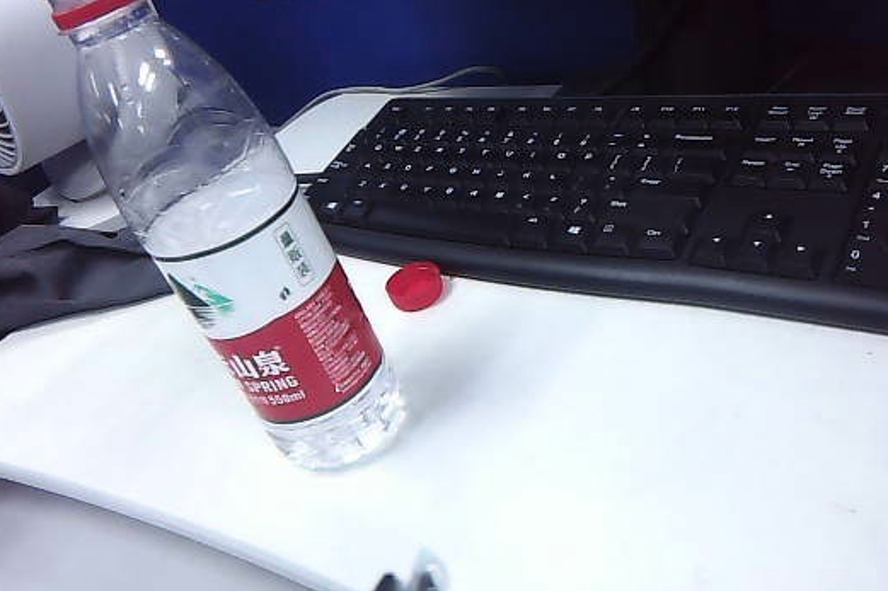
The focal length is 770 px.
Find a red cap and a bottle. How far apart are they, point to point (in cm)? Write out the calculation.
Red cap: pixel (415, 286), depth ≈ 44.6 cm
Bottle: pixel (247, 234), depth ≈ 28.3 cm
Offset across the image ≈ 5.2 cm
Depth offset = 44.6 - 28.3 = 16.3 cm
Straight-line distance = sqrt(offset across the image^2 + depth offset^2) = sqrt(5.2^2 + 16.3^2) = 17.1 cm
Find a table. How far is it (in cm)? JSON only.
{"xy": [689, 435], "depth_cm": 31.9}
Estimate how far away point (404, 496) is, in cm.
33.5
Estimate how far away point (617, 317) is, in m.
0.39
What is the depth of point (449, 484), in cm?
33.3
